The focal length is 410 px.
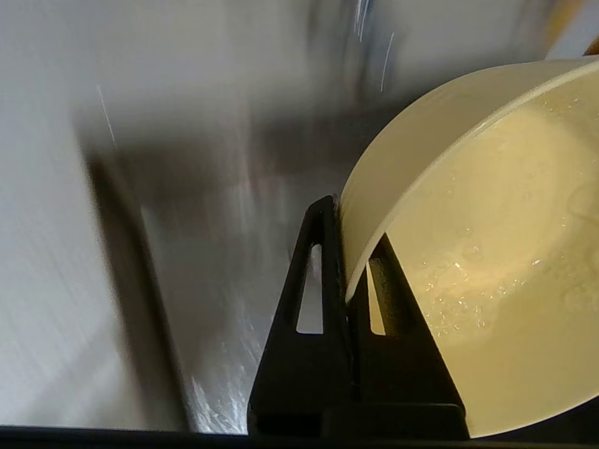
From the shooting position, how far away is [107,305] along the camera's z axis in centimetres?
30.6

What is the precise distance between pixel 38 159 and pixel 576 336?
0.382 metres

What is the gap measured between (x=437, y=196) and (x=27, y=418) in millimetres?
297

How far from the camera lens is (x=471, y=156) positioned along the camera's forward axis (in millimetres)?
147

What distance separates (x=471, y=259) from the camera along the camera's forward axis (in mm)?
166

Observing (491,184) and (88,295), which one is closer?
(491,184)

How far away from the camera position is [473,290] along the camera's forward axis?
0.168 metres

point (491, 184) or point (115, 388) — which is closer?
point (491, 184)

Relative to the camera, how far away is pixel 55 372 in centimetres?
28.0

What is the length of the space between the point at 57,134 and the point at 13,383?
199 millimetres

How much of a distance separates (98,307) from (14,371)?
6.7 cm

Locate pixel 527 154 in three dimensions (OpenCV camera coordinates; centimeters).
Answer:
(8.3, -2.6, 14.8)

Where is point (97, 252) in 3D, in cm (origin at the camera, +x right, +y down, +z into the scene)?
(-16.1, 2.2, 32.1)

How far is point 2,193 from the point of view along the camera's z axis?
320 millimetres

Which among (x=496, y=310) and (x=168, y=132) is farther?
(x=168, y=132)

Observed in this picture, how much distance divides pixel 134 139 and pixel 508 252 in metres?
0.322

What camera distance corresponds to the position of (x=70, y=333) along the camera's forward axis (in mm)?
292

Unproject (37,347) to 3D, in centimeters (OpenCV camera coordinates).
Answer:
(-18.6, 8.7, 28.4)

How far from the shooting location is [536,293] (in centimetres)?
16.1

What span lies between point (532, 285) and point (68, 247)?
0.316 meters

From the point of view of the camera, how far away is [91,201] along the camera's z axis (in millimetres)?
339
